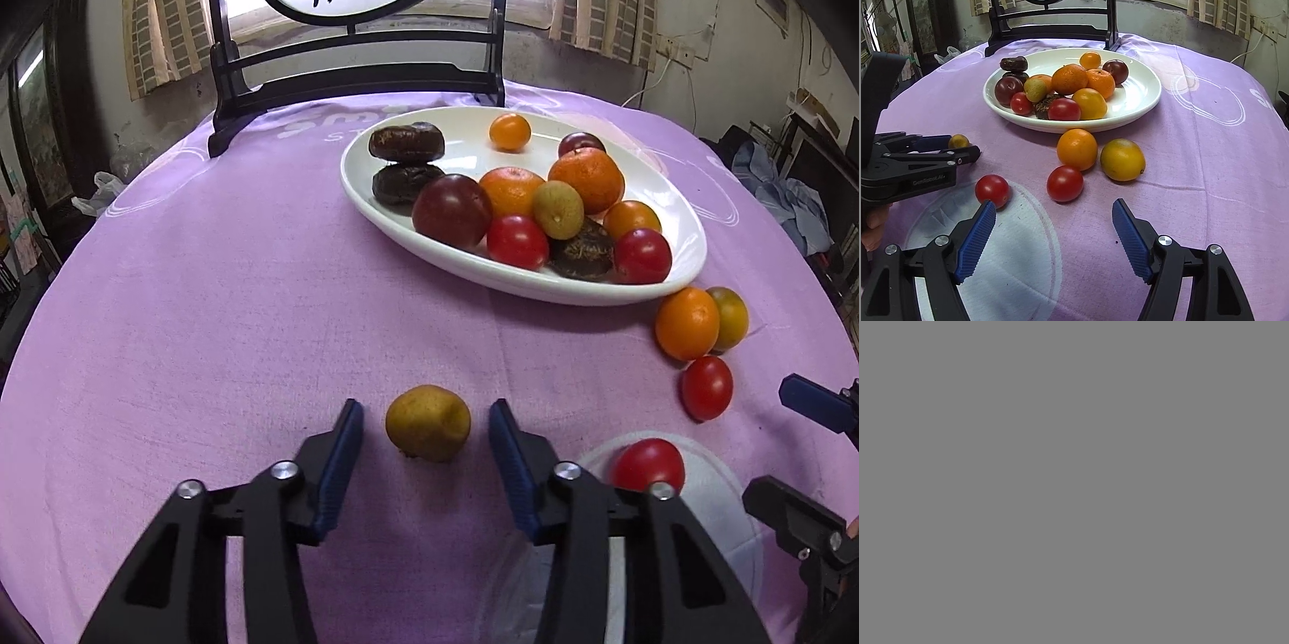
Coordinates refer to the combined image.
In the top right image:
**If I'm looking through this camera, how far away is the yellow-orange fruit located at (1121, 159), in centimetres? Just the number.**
15.2

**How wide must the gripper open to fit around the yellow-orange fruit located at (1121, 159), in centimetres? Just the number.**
3.8

